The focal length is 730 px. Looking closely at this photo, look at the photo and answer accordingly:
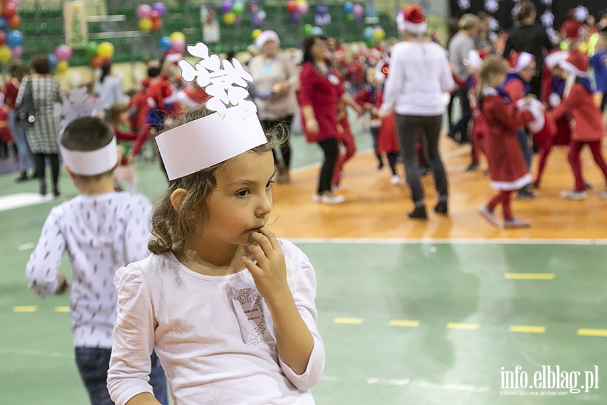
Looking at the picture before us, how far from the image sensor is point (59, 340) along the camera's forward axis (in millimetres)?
4168

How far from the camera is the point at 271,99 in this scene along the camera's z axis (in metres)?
8.45

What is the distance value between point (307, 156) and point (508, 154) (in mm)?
5463

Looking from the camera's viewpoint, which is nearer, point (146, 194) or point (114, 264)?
point (114, 264)

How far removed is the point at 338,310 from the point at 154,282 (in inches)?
111

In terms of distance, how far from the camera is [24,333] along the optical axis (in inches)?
170

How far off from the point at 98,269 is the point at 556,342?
231cm

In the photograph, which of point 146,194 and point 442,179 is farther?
point 146,194

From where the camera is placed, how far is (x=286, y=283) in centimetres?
153

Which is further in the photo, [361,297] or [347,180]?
[347,180]

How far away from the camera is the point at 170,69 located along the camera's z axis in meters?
10.5

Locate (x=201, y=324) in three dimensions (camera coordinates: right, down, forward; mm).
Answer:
(-213, 255, 1540)

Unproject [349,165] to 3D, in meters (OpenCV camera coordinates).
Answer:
(0.61, -0.50, 9.77)

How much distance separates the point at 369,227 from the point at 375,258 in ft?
3.24

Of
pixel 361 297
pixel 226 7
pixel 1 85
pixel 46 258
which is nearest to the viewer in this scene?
pixel 46 258

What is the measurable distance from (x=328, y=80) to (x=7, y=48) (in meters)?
7.10

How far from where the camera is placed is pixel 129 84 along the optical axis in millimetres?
16234

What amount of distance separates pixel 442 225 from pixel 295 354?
479cm

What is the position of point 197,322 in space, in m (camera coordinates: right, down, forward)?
(-0.22, 0.25, 1.54)

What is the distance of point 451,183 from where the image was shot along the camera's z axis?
26.0ft

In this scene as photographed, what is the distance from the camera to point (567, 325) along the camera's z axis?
3811 millimetres

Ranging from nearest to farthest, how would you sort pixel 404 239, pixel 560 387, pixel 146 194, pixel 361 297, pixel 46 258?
pixel 46 258 < pixel 560 387 < pixel 361 297 < pixel 404 239 < pixel 146 194

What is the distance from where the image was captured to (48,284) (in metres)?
2.37
